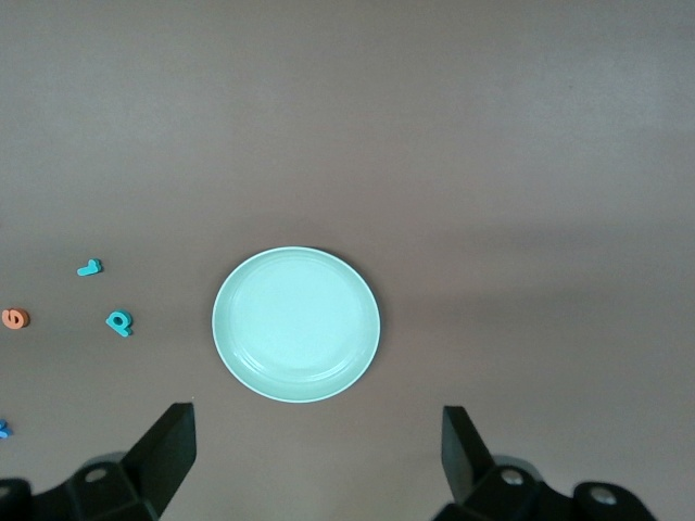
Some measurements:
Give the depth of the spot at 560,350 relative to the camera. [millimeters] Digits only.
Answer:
530
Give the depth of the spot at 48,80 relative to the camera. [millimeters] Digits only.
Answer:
455
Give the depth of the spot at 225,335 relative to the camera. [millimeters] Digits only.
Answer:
508
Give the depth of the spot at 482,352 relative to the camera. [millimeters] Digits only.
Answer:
531
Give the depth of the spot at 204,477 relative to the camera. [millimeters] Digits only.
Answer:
578
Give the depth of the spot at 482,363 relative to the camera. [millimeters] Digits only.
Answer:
534
